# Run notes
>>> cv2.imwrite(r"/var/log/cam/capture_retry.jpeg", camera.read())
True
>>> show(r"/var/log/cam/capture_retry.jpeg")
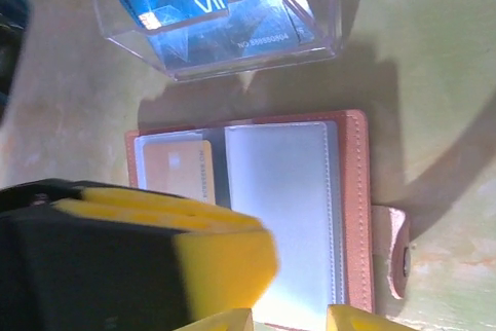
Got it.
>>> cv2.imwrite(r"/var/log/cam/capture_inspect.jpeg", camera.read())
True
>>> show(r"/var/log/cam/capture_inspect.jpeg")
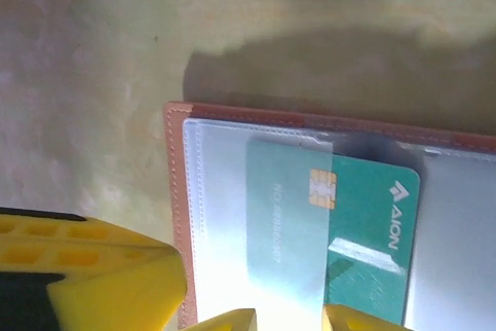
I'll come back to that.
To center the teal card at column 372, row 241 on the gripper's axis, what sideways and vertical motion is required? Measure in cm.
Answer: 2 cm to the right and 1 cm up.
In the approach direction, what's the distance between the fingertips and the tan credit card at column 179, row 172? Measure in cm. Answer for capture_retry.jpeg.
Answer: About 13 cm, forward only.
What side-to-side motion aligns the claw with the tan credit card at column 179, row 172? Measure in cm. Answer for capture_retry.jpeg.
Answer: Approximately 6 cm to the left.
